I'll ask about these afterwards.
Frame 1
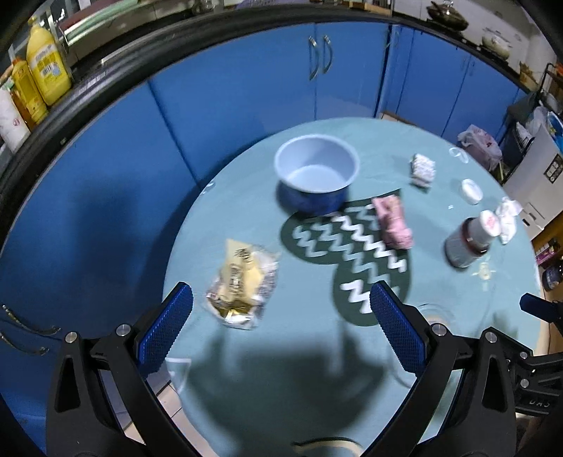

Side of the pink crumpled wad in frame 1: right.
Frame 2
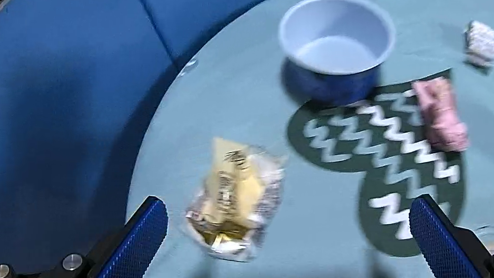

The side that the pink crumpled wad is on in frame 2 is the right.
